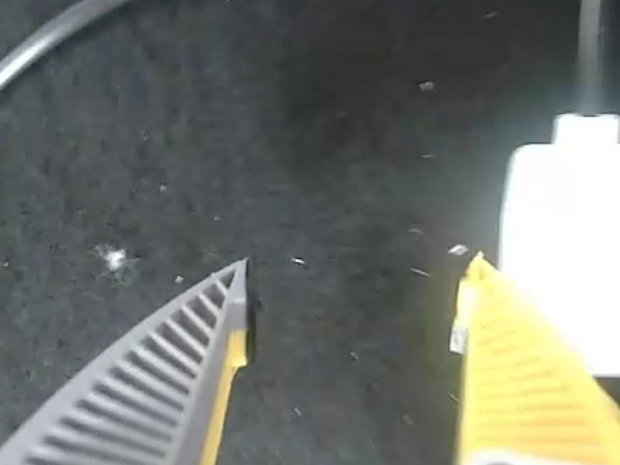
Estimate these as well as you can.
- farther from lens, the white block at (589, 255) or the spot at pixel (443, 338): spot at pixel (443, 338)
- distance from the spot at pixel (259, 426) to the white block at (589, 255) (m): 0.096
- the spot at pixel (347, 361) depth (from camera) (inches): 6.6
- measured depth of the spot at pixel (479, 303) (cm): 11.6
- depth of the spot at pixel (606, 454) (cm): 8.2
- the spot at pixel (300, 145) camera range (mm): 150
